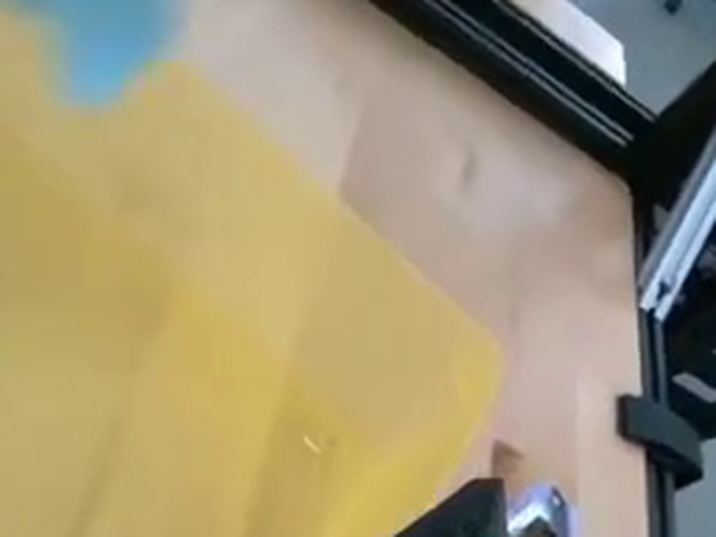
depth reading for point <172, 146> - 33.4 centimetres
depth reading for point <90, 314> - 32.7 centimetres
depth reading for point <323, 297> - 33.6 centimetres
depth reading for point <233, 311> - 35.4 centimetres
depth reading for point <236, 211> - 33.6 centimetres
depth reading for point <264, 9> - 48.2 centimetres
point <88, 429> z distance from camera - 30.1 centimetres
